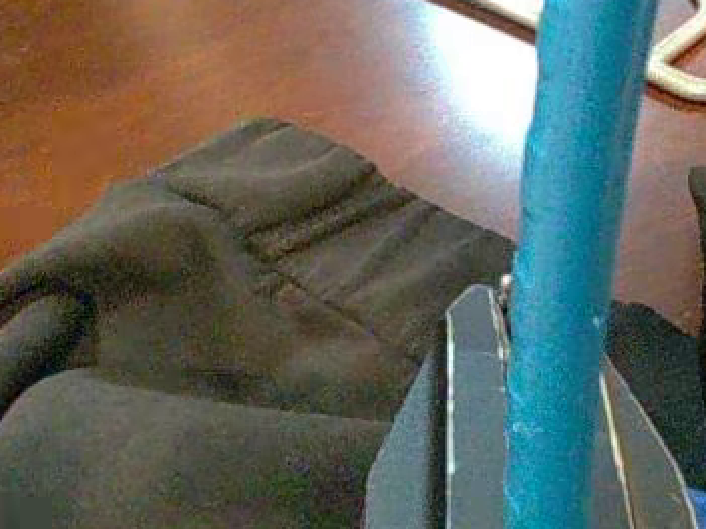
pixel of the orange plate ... No orange plate visible.
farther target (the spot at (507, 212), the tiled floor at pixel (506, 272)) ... Not in view.
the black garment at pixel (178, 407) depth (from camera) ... 6 inches.
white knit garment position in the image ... Not visible.
